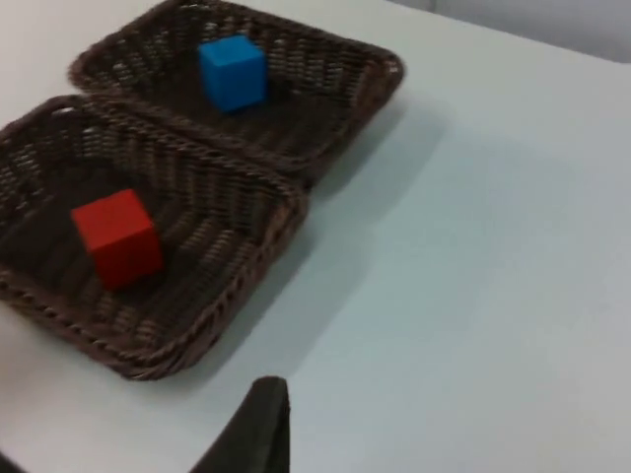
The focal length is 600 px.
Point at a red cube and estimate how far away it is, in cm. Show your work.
Location: (118, 236)
Edges: (102, 198), (138, 277)
Apparent size = √((138 − 102)² + (277 − 198)²) = 87 px
Physical size ≈ 6.7 cm
Depth = focal length × physical size ÷ apparent size = 600 × 6.7 ÷ 87 = 46.2 cm
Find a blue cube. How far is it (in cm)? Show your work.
Location: (233, 71)
Edges: (227, 38), (241, 108)
Apparent size = √((241 − 227)² + (108 − 38)²) = 71 px
Physical size ≈ 7.0 cm
Depth = focal length × physical size ÷ apparent size = 600 × 7.0 ÷ 71 = 59.2 cm
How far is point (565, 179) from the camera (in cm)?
56.0
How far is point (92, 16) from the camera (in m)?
0.785
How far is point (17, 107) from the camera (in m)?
0.659
